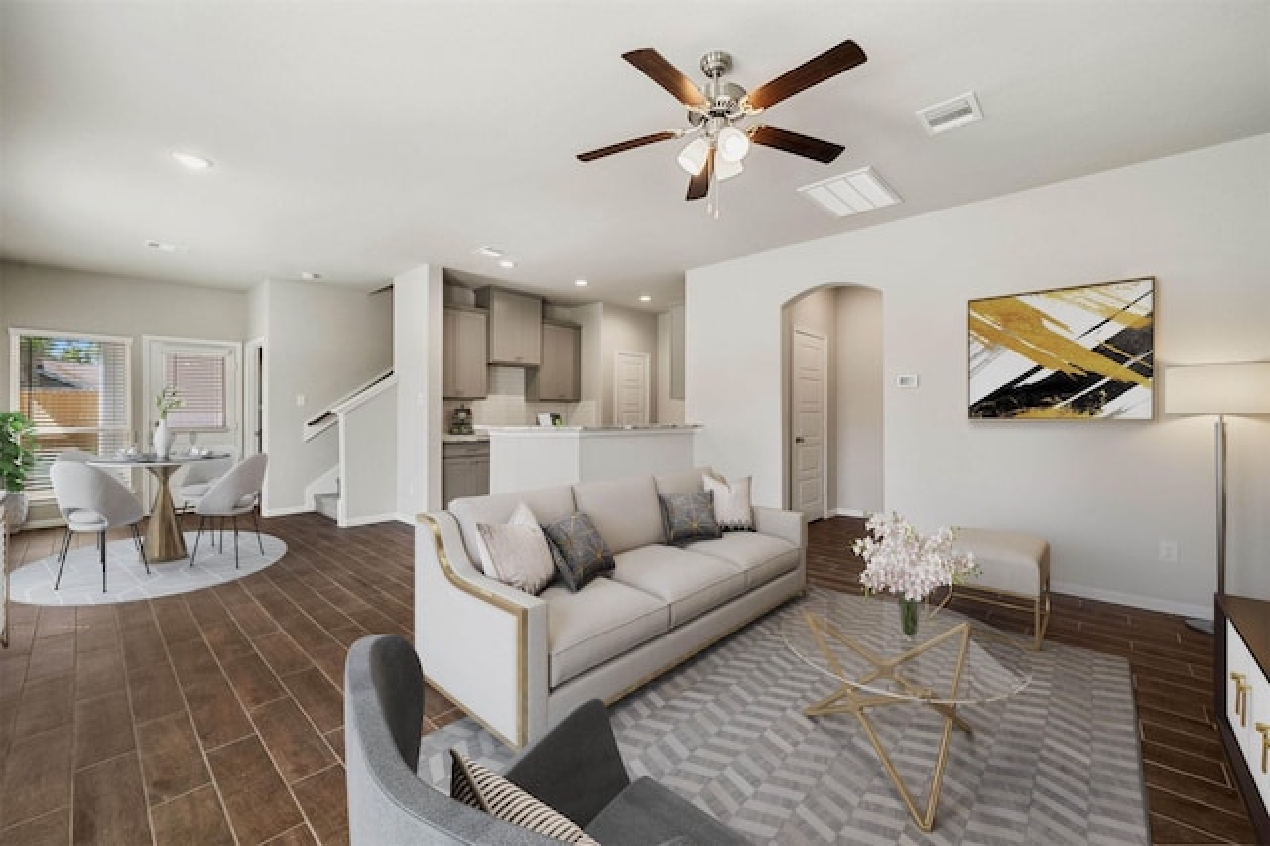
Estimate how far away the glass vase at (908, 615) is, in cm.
195.5
